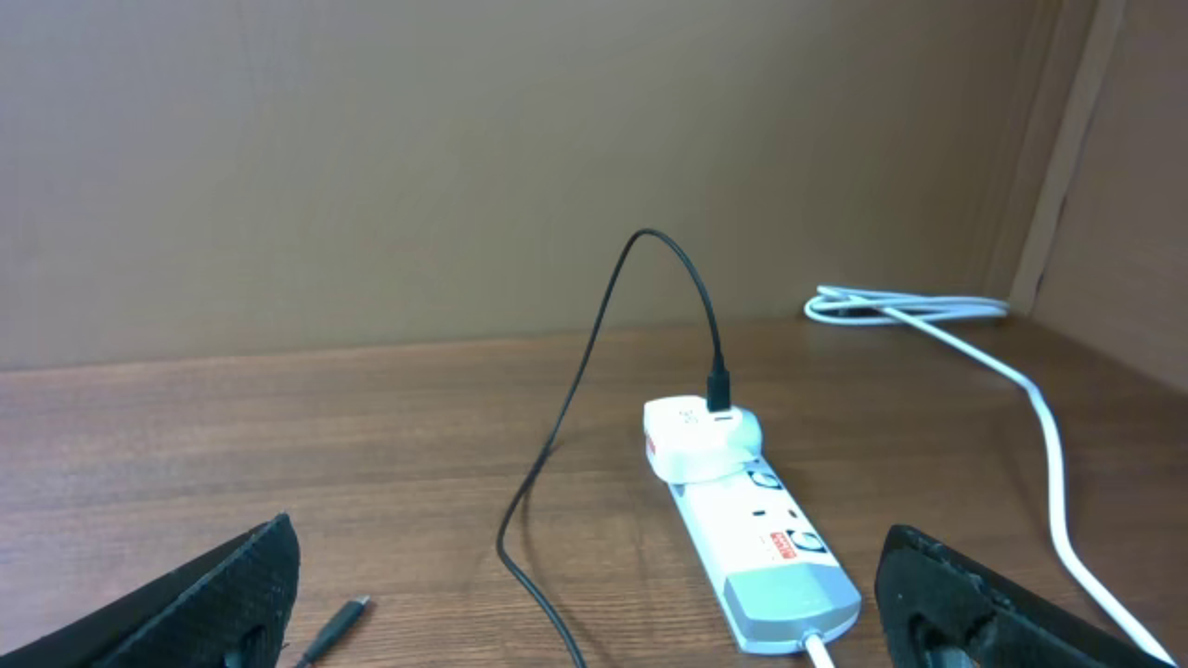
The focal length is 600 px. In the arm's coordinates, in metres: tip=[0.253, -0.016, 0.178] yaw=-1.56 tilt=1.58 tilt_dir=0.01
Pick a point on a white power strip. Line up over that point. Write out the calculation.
White power strip: at (761, 540)
Where the gripper would land: below the image
Offset right in the image: about 0.090 m
Offset up in the image: about 0.175 m
Image right, in the arm's axes = (cos(yaw), sin(yaw)) = (cos(-1.56), sin(-1.56)) = (0.011, -1.000)
Image up, in the arm's axes = (-sin(yaw), cos(yaw)) = (1.000, 0.011)
Move = offset right * image right + offset up * image up = 0.090 * (0.011, -1.000) + 0.175 * (1.000, 0.011) = (0.176, -0.088) m
Goal = tip + move = (0.253, -0.016) + (0.176, -0.088) = (0.429, -0.104) m
Length of the move = sqrt(0.176^2 + (-0.088)^2) = 0.197 m
Already lined up (within 0.02 m)? 0.197 >= 0.02, so no
